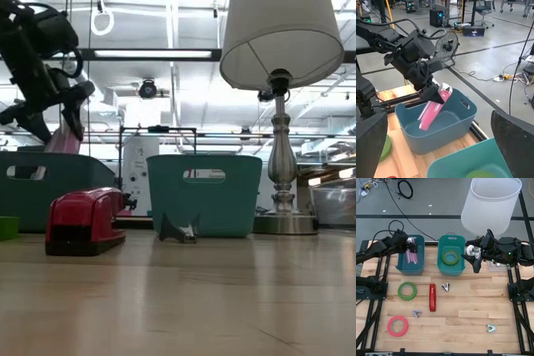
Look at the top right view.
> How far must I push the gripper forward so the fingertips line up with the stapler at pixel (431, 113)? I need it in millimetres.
Approximately 366 millimetres.
